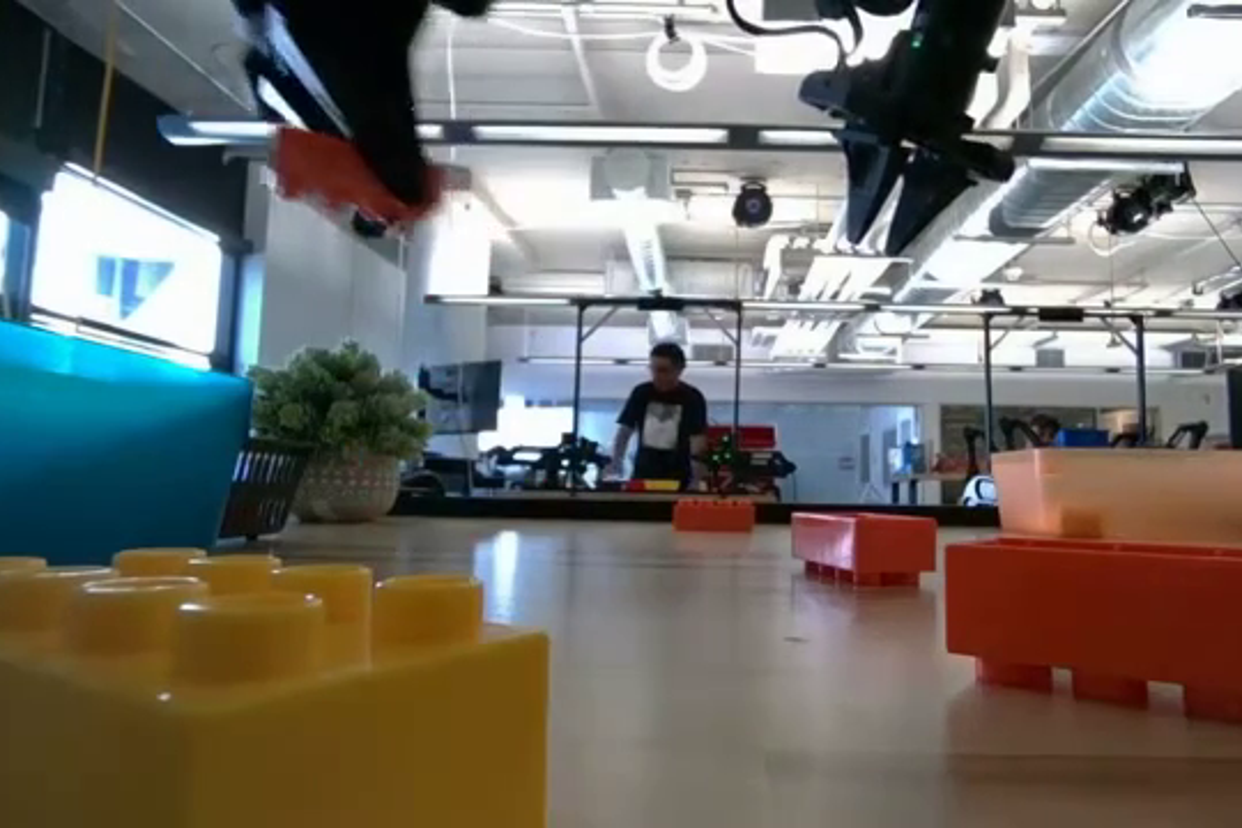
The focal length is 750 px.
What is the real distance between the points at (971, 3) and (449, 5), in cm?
32.9
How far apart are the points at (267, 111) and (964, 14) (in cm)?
41.6
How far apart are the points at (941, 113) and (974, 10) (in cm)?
6.5
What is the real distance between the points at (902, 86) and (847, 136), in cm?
5.0
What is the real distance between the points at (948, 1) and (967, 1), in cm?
1.2
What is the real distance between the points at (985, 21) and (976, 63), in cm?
2.5
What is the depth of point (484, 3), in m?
0.357
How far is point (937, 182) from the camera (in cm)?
54.7
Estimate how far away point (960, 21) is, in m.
0.490
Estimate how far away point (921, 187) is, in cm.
55.7
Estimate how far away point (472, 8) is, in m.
0.361
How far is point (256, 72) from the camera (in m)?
0.343
